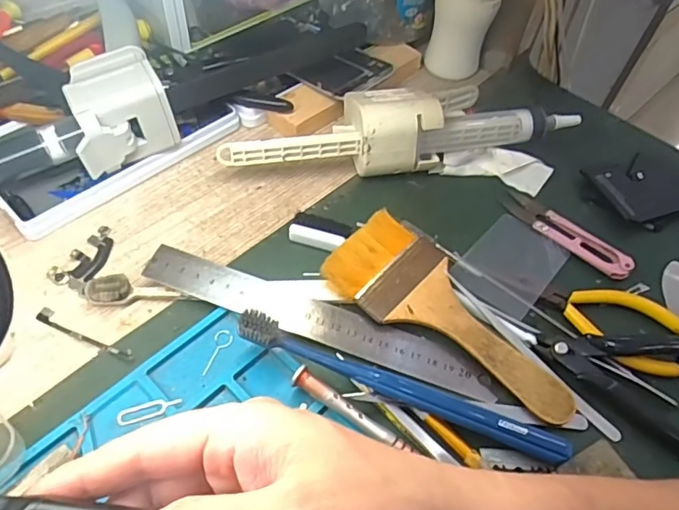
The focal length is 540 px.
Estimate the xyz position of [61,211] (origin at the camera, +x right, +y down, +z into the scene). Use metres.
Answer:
(-0.185, -0.029, 0.358)

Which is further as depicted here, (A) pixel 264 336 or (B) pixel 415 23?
(B) pixel 415 23

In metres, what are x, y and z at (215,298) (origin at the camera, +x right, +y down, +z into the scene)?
(-0.075, 0.027, 0.325)

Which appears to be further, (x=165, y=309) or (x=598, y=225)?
(x=598, y=225)

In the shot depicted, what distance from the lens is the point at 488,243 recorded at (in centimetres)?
37.4

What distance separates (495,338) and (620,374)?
0.246ft

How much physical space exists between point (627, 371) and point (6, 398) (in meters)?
0.349

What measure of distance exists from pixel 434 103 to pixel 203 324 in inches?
8.63

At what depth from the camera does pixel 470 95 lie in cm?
45.3

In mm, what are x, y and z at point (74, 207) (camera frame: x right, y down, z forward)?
(-178, -32, 361)

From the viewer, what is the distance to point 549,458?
0.910 ft

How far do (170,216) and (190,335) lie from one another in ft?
0.327

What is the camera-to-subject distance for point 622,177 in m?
0.414

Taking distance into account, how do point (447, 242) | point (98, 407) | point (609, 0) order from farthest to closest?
point (609, 0) → point (447, 242) → point (98, 407)

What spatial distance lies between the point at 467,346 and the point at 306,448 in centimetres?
16.4

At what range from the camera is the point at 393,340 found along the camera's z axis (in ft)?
1.061

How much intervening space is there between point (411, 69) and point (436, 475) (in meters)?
0.388

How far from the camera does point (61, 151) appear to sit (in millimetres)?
350

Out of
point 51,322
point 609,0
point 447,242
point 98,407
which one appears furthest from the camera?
point 609,0

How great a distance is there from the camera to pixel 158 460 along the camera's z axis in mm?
188

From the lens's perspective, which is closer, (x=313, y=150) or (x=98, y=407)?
(x=98, y=407)

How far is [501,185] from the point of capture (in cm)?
41.2

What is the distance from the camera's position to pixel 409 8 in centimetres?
46.2
